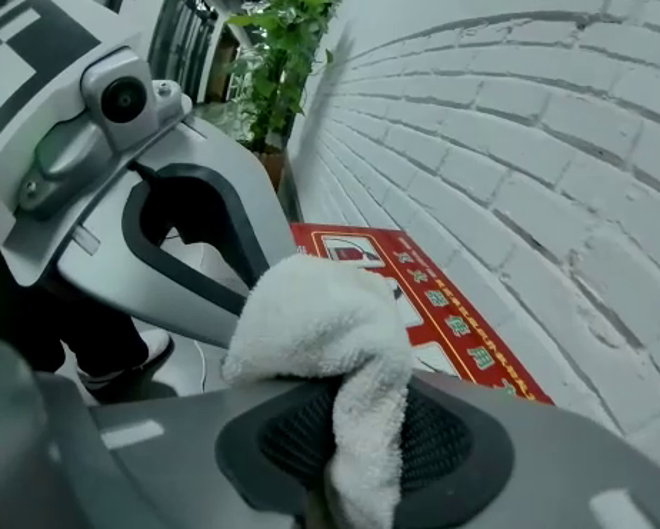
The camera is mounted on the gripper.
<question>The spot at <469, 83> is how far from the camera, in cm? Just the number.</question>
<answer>24.5</answer>
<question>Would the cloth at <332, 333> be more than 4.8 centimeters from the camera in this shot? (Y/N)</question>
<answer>Y.</answer>
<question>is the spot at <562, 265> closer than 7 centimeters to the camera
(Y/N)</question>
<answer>N.</answer>
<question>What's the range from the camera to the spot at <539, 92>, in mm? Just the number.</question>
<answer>144</answer>
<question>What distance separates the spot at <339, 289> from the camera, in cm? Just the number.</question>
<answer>9.7</answer>
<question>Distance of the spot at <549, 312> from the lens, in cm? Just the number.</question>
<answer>15.4</answer>
